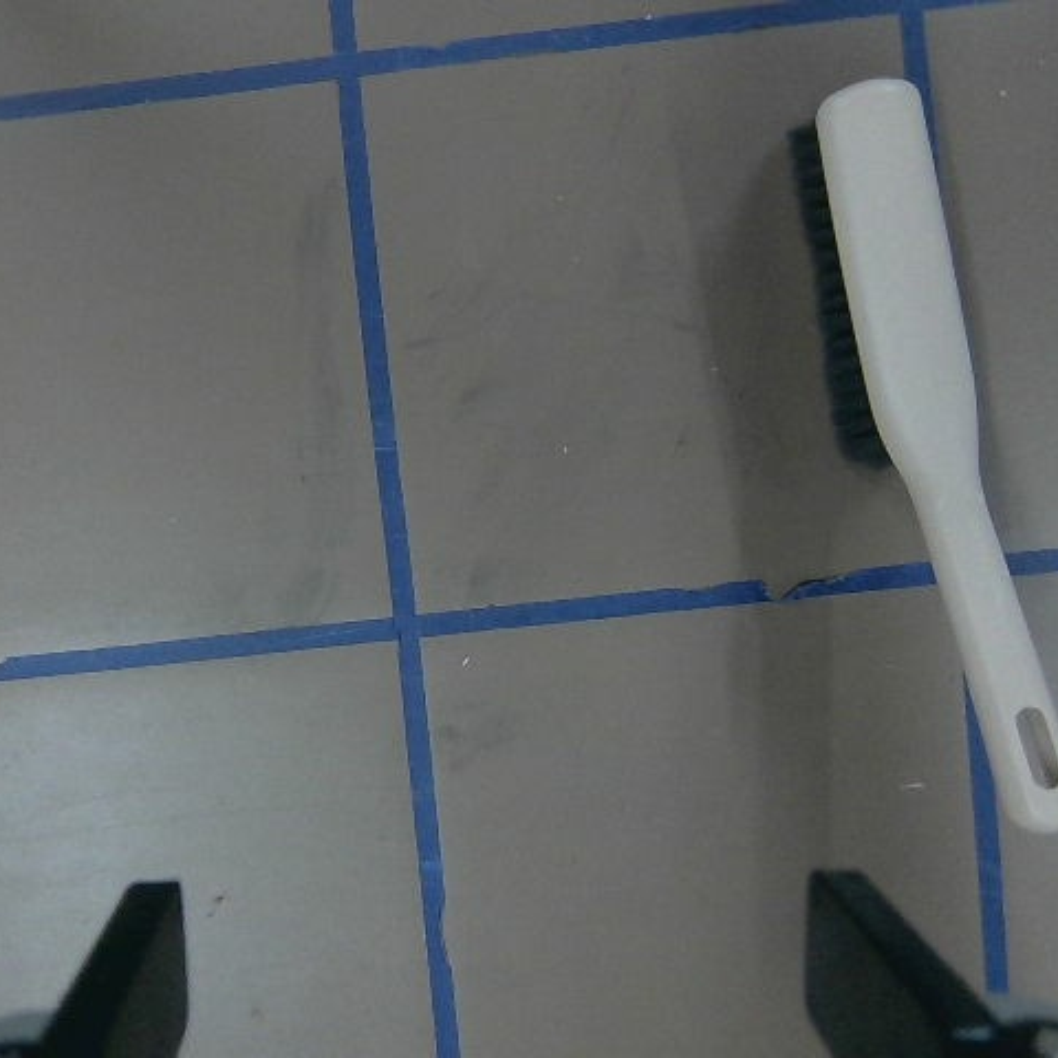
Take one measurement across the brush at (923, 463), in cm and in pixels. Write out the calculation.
Actual size ≈ 30.0 cm
Edges: (838, 92), (1001, 803)
Apparent size = sqrt((1001 - 838)^2 + (803 - 92)^2) = 729 px
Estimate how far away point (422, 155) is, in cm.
43.0
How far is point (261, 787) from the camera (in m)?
0.441
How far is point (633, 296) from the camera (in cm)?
43.0
